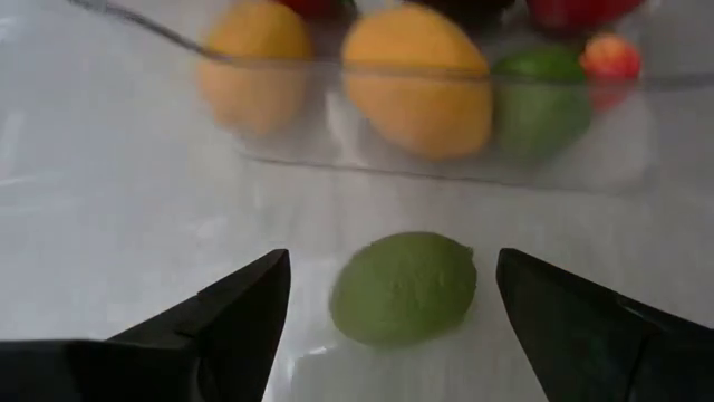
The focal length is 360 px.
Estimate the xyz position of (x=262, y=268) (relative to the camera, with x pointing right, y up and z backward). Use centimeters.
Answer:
(-2.4, -1.6, -9.0)

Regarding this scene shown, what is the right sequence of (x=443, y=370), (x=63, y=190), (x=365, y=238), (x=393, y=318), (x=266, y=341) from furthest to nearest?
(x=63, y=190) > (x=365, y=238) > (x=443, y=370) > (x=393, y=318) > (x=266, y=341)

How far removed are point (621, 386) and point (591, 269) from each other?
123mm

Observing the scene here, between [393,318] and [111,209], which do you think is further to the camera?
[111,209]

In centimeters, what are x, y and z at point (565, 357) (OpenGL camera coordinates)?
(4.4, -3.3, -7.6)

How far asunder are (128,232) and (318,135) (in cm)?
12.1

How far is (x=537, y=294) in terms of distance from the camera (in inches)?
3.34

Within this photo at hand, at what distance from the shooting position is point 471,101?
148 millimetres

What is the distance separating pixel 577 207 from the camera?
0.587ft

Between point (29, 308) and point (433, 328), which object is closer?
point (433, 328)

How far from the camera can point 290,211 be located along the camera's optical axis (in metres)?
0.196

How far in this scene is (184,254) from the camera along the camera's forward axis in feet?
0.637

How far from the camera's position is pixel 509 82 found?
15.8 cm

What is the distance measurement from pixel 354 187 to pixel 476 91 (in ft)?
0.264

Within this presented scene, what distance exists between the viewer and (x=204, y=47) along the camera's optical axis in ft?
0.569

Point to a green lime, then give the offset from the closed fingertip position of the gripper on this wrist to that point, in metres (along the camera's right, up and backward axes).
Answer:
(405, 287), offset (0.007, -0.011, -0.023)

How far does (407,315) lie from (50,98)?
0.284 m

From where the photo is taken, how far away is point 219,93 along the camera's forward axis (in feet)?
0.559
